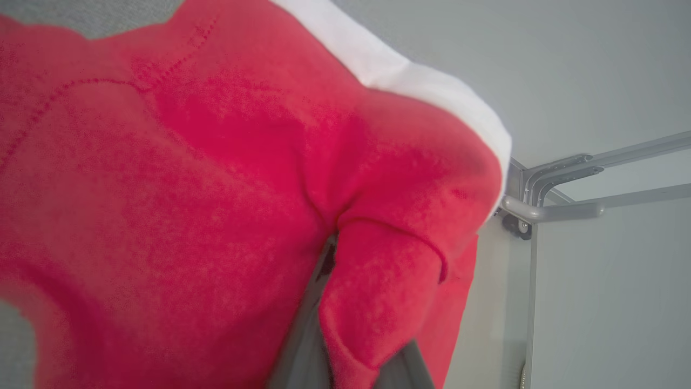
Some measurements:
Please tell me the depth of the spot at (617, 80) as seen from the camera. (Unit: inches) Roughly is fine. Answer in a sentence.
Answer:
The z-distance from the camera to the spot at (617, 80) is 17 in.
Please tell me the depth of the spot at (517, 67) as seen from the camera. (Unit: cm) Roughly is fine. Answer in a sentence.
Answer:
The estimated depth of the spot at (517, 67) from the camera is 45 cm.
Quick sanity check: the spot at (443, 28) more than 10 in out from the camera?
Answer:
yes
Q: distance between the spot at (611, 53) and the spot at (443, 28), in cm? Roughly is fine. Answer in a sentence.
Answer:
The spot at (611, 53) and the spot at (443, 28) sit about 27 cm from each other.
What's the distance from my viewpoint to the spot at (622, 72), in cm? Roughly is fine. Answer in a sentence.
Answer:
The depth of the spot at (622, 72) is 41 cm.
